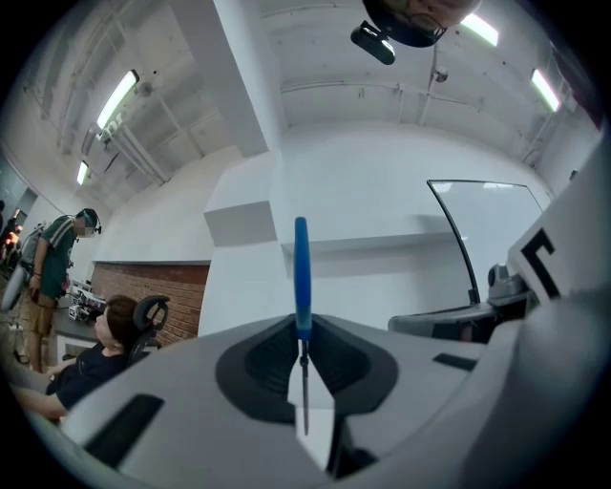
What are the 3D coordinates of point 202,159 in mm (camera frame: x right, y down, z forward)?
(-1474, -1223, 1632)

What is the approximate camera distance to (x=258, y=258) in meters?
0.68

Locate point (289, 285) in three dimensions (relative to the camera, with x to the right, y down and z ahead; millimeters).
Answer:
(-88, 228, 777)

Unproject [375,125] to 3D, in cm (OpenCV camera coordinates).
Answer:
(81.4, -137.9, 129.5)

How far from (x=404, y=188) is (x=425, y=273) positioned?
54.3cm

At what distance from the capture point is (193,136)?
4.516ft

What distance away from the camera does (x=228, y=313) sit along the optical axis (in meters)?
0.57

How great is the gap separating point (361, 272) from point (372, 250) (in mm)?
154

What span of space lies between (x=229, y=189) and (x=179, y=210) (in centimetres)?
89.6

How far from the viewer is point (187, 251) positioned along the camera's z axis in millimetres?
860

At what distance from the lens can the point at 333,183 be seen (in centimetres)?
87.9

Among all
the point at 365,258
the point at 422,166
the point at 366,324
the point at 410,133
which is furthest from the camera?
the point at 410,133

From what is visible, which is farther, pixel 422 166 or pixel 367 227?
pixel 422 166

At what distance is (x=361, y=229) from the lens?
2.287 feet

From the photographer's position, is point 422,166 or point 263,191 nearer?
point 263,191

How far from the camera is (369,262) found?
76.8 centimetres

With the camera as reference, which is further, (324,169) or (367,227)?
(324,169)

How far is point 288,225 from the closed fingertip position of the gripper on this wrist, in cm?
68.5

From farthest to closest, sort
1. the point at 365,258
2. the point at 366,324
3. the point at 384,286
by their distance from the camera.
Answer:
1. the point at 365,258
2. the point at 384,286
3. the point at 366,324

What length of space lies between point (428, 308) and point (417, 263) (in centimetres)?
26.5

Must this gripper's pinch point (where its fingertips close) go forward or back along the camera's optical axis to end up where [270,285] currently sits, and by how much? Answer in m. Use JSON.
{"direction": "forward", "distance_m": 0.497}

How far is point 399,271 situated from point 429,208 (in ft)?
1.40

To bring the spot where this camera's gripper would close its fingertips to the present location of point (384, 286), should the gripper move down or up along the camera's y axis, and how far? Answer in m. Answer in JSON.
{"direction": "down", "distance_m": 0.171}

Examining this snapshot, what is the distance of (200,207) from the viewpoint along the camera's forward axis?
1063 mm

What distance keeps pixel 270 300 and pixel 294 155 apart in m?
1.14

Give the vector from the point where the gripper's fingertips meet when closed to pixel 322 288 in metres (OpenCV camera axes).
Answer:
(0.080, 0.186, 0.634)

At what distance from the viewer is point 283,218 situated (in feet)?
2.57
